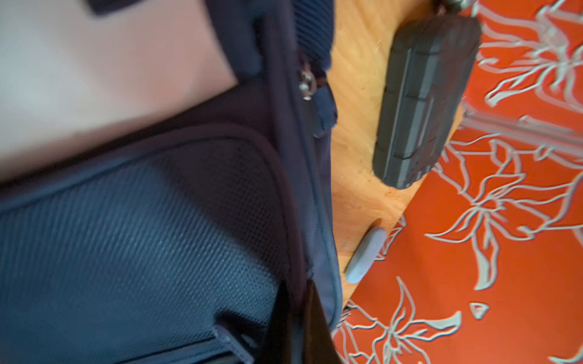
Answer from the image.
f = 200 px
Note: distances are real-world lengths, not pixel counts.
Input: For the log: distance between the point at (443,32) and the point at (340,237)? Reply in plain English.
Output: The distance of the point at (443,32) from the point at (340,237) is about 37cm.
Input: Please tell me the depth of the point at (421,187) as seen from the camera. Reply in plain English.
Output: Measured from the camera, the point at (421,187) is 70cm away.
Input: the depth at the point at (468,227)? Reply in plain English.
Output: The point at (468,227) lies at roughly 59cm from the camera.
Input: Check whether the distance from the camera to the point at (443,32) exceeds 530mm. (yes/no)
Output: No.
